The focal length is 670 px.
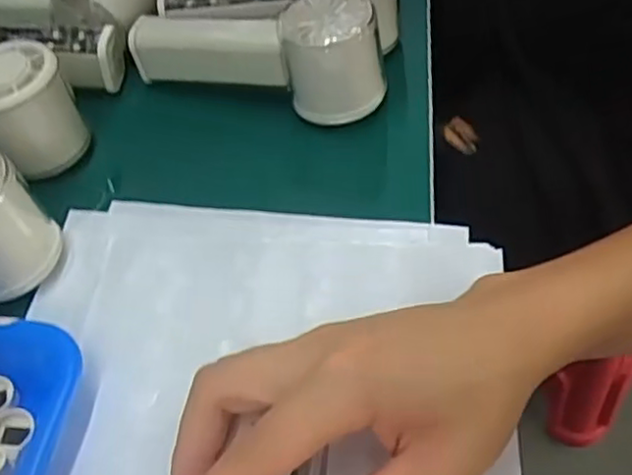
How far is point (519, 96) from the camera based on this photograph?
24.02 inches

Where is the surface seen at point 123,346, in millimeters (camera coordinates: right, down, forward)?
(-89, 51, 310)

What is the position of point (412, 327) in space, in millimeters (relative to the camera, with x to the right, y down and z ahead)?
(35, 32, 242)

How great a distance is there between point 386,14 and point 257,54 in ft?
0.27

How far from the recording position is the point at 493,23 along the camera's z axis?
0.62 m

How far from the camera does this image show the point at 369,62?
1.230 ft

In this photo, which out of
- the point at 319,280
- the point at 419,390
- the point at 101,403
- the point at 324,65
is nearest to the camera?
the point at 419,390

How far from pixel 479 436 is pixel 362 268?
0.12m

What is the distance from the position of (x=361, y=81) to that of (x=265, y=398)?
0.21m

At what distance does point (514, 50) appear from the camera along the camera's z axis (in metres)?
0.61

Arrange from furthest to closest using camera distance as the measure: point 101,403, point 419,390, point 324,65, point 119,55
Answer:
1. point 119,55
2. point 324,65
3. point 101,403
4. point 419,390

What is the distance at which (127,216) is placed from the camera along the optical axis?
0.36 metres

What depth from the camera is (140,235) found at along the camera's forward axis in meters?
0.35

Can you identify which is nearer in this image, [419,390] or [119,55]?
[419,390]

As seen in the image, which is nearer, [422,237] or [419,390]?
[419,390]

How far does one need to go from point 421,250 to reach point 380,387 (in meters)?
0.13

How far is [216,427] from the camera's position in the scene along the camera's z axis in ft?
0.78

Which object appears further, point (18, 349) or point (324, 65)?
point (324, 65)

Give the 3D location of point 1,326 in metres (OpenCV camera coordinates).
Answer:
(-0.141, 0.040, 0.298)

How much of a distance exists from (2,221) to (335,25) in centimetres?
20.0

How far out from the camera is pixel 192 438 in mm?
240

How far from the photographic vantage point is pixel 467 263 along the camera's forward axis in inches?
13.08

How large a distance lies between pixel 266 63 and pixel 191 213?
0.10 meters
